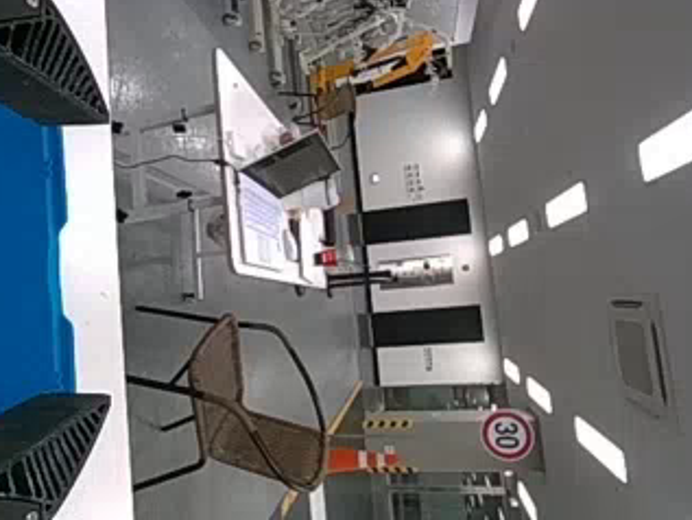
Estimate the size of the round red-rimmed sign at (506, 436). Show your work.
Real size ≈ 44.7 cm
Opposite edges: (483, 436), (533, 436)
Size in pixels = 533 - 483 = 50 px
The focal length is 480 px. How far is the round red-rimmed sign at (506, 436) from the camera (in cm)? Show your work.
Depth = focal length × real size / size in pixels = 480 × 44.7 / 50 = 429.1 cm
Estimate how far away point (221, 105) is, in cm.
120.9
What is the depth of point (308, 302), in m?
5.352
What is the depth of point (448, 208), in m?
8.403
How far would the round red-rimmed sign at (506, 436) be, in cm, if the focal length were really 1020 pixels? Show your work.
Depth = focal length × real size / size in pixels = 1020 × 44.7 / 50 = 911.9 cm
